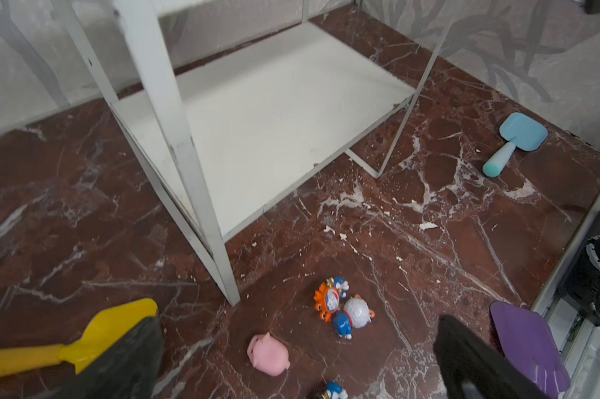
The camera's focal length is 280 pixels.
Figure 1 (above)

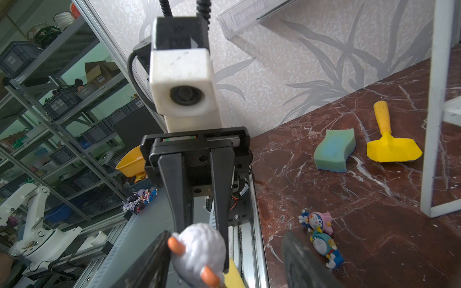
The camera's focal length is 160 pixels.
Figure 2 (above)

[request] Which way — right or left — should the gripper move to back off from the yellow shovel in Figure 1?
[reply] Right.
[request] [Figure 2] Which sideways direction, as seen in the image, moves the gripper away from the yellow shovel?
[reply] Left.
